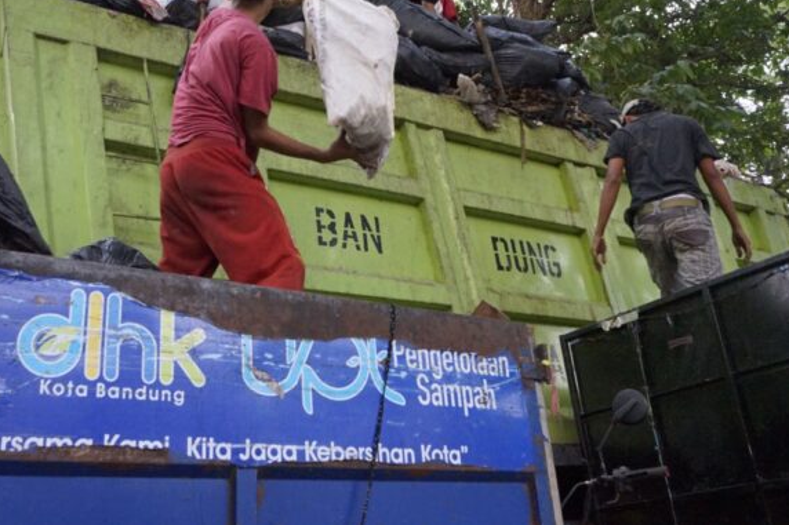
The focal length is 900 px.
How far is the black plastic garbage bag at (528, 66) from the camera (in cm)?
443.0
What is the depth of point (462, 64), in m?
4.324
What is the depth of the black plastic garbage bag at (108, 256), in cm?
218.8
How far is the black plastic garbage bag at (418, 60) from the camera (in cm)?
403.5
